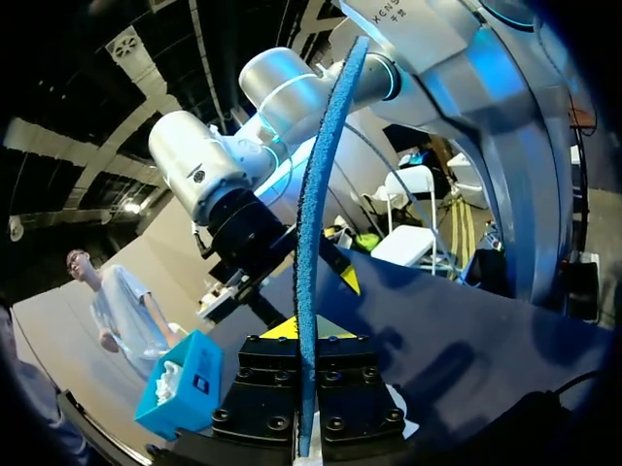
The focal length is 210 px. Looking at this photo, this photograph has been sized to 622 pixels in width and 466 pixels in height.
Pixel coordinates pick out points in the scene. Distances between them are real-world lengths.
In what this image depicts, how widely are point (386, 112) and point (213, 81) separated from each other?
4.653 metres

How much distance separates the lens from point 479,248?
77.8 cm

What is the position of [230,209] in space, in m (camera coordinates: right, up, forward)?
(-0.088, 0.032, 0.218)

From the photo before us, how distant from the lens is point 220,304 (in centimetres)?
165.9

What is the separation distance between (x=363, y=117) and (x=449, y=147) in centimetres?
121.1

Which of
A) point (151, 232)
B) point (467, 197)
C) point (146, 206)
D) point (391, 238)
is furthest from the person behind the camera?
point (146, 206)

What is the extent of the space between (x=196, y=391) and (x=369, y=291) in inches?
21.52

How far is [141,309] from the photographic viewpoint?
749 mm

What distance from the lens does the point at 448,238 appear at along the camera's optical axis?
1498 millimetres

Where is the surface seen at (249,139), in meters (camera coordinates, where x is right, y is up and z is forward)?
(-0.106, 0.175, 0.325)

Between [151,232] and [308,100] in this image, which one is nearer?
[308,100]

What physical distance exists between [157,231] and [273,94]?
256.7 cm

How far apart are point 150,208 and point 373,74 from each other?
20.124ft

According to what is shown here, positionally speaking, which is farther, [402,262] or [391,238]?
[391,238]

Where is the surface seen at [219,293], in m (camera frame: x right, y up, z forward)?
(-0.837, -0.521, 1.737)

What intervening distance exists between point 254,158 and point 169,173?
0.483 feet

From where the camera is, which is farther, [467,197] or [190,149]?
[467,197]

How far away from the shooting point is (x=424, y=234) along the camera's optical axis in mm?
1098

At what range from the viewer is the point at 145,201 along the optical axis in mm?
4322

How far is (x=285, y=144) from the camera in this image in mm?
338

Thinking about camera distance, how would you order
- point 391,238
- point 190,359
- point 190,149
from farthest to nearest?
1. point 391,238
2. point 190,359
3. point 190,149

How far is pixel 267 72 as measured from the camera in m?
0.245

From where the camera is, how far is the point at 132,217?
4.219 m
